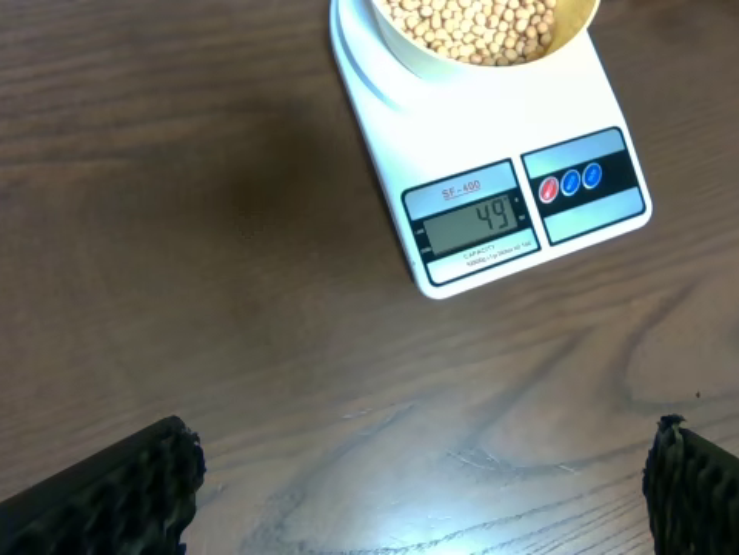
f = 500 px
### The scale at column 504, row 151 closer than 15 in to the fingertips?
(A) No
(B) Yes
B

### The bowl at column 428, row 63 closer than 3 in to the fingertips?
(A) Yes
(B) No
B

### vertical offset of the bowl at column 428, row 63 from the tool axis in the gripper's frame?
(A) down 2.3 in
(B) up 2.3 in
B

